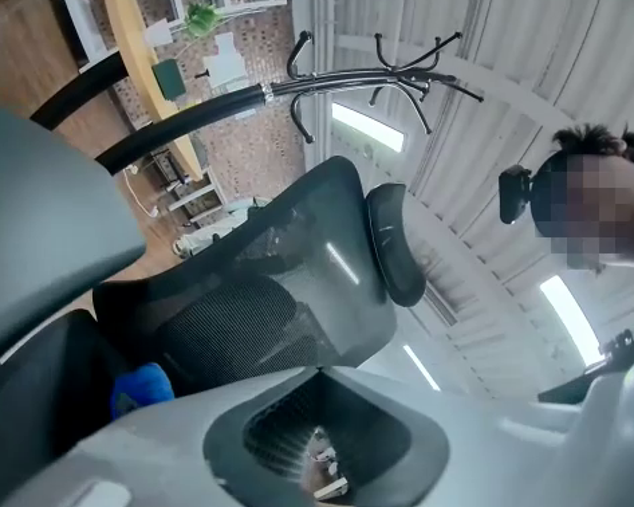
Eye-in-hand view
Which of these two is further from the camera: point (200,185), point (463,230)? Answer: point (200,185)
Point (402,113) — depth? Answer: 1.89 m
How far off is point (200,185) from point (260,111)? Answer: 1.28 m
